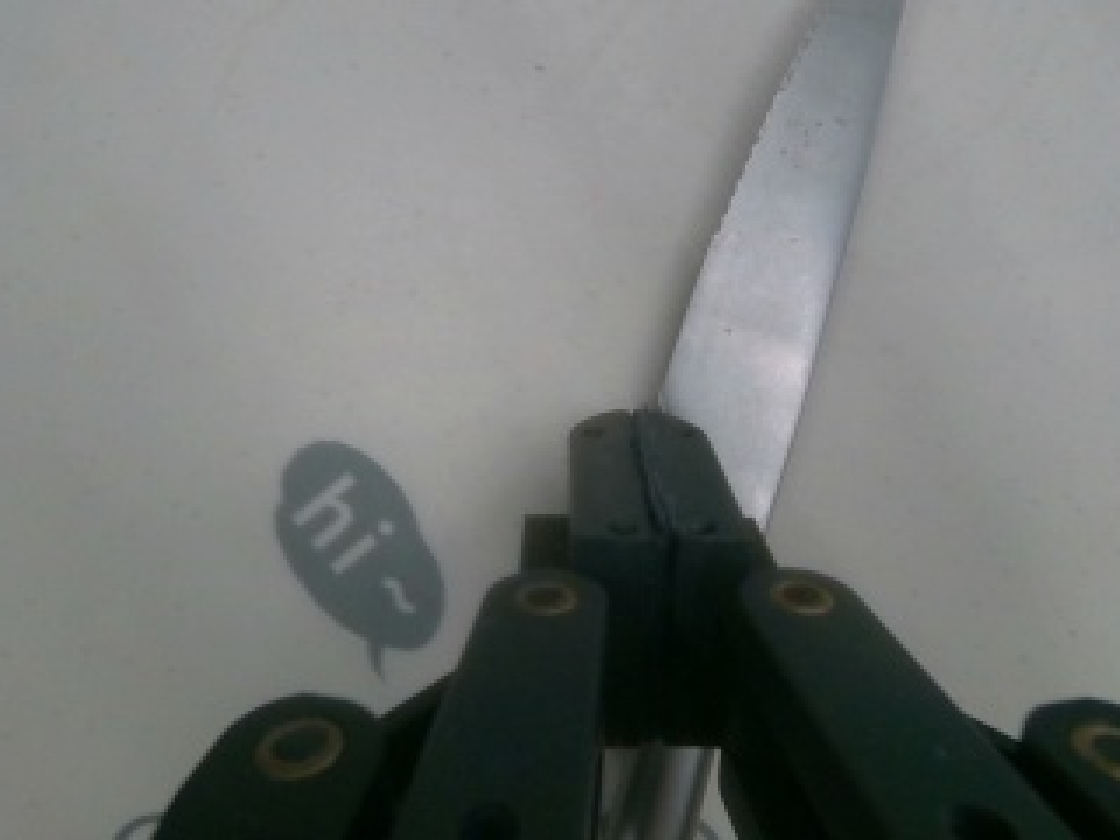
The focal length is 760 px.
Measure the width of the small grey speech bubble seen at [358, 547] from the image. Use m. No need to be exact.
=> Approx. 0.02 m
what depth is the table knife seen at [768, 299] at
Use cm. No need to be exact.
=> Approx. 10 cm
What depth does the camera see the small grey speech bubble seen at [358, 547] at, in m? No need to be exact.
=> Approx. 0.11 m
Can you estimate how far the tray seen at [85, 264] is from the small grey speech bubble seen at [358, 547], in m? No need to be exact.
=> Approx. 0.06 m
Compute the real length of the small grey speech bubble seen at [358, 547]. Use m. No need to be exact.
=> Approx. 0.03 m
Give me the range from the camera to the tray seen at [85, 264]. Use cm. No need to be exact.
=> Approx. 11 cm
